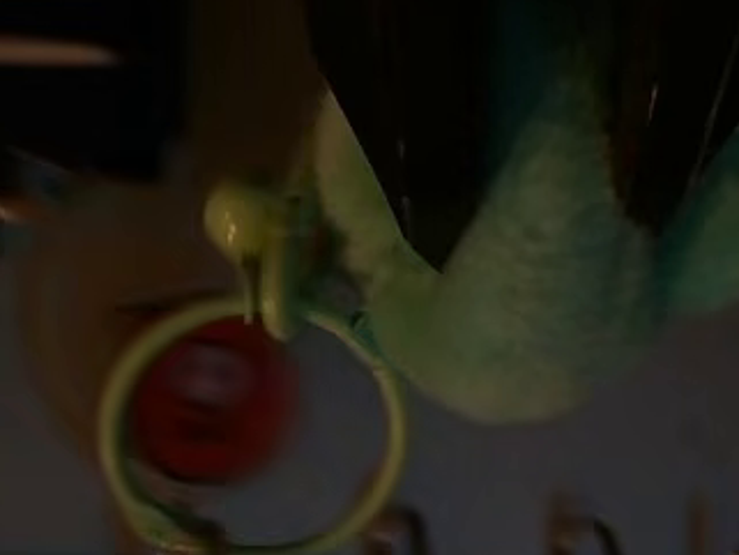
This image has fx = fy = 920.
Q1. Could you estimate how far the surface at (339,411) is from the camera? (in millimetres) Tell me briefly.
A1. Somewhere near 177 millimetres.

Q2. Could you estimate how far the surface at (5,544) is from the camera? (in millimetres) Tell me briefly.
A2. It's 150 millimetres away.

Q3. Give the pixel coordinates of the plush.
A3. (551,268)

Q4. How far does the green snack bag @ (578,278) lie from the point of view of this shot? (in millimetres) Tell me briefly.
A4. I can't find the green snack bag in this picture.

